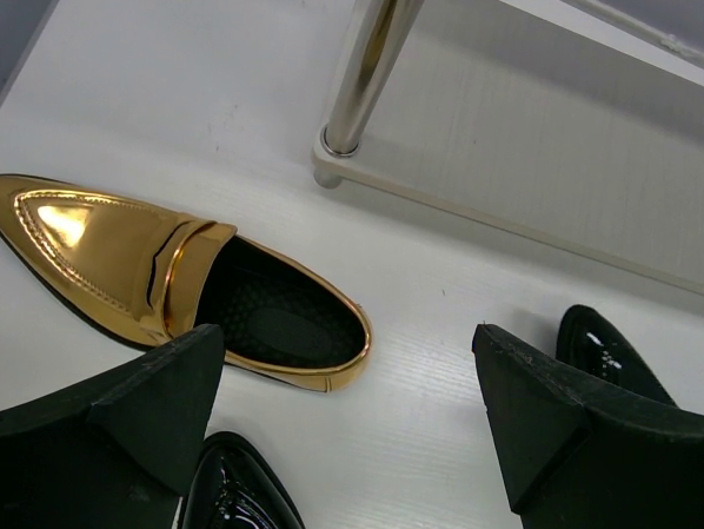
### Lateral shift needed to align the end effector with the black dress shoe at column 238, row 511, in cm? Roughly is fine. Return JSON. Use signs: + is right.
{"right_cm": -8}

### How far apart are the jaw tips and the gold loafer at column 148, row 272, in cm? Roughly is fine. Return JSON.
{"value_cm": 20}

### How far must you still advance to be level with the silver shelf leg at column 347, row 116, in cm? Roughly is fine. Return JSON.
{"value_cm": 19}

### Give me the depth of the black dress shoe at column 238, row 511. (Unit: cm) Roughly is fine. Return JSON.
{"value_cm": 30}

